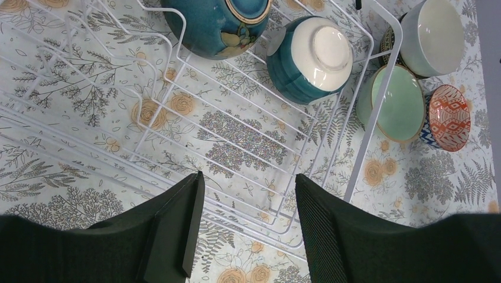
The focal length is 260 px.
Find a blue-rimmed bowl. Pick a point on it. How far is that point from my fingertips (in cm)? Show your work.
Where the fingertips would meet: at (248, 176), depth ~ 14.9 cm
Blue-rimmed bowl: at (310, 53), depth ~ 29.3 cm
Forward = object depth - fingertip depth = 29.3 - 14.9 = 14.4 cm
Right of the fingertips ~ 7.0 cm
Down from the fingertips ~ -12.4 cm
Total distance = sqrt(forward**2 + right**2 + down**2) = sqrt(14.4**2 + 7.0**2 + (-12.4)**2) = 20.3 cm
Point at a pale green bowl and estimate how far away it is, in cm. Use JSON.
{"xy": [400, 119], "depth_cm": 41.2}
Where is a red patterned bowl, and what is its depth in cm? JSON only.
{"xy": [444, 134], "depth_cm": 47.7}
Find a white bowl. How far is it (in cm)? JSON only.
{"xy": [432, 49], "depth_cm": 38.3}
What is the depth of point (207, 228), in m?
0.32
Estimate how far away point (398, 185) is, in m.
0.45
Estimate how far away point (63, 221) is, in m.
0.26
